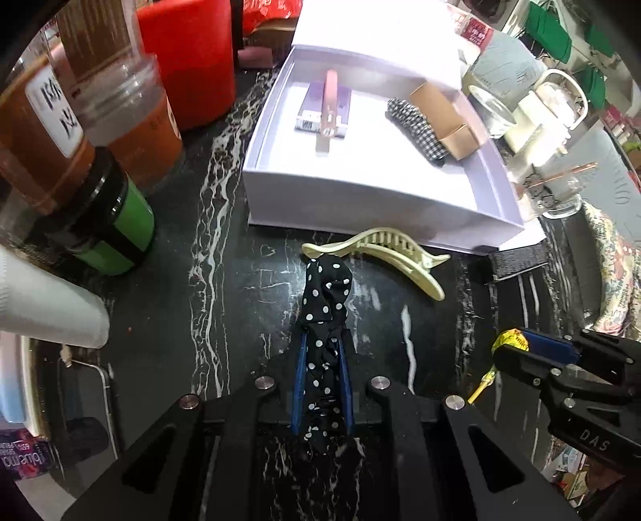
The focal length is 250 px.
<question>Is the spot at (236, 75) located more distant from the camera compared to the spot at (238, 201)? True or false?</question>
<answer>True.</answer>
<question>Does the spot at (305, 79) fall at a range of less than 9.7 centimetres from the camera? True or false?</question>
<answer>False.</answer>
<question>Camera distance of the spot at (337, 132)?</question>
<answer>21 centimetres.</answer>
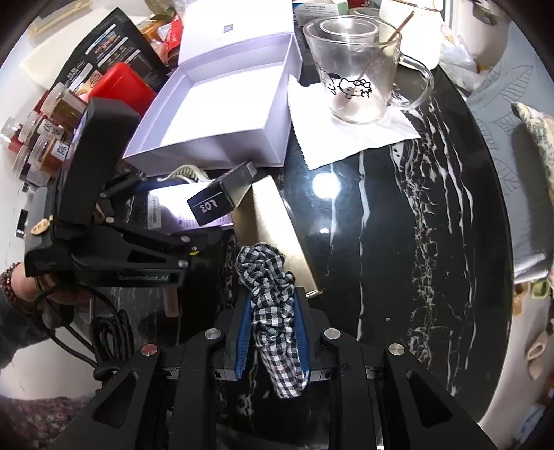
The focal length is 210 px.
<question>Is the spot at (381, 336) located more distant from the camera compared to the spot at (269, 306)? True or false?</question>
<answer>True.</answer>
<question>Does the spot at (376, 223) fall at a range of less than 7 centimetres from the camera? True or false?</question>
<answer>False.</answer>
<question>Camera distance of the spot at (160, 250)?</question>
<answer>14 centimetres.</answer>
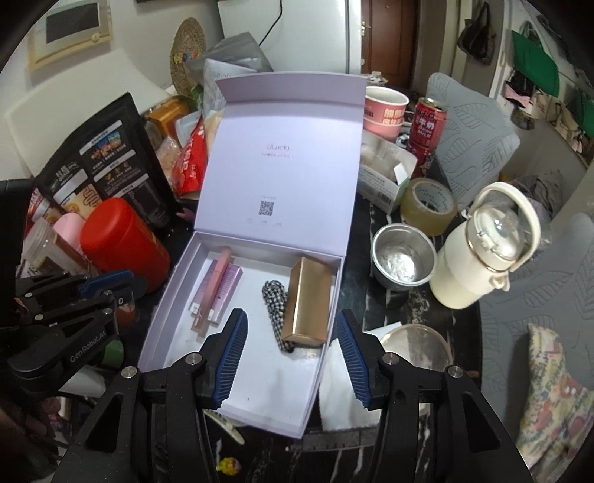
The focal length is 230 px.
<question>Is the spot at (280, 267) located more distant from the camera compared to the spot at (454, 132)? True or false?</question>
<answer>False.</answer>
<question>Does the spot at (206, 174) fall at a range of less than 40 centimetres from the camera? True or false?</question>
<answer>True.</answer>
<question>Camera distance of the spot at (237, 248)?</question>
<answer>33 centimetres.</answer>
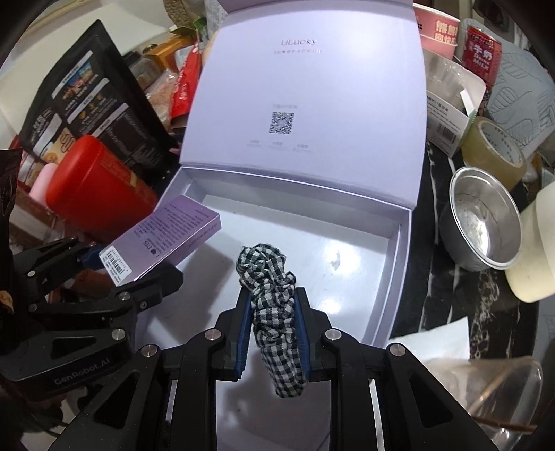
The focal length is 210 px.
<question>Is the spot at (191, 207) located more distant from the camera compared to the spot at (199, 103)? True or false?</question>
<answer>False.</answer>
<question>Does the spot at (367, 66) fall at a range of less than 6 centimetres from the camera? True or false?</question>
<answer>False.</answer>
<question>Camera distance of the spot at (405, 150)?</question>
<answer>12 centimetres.</answer>
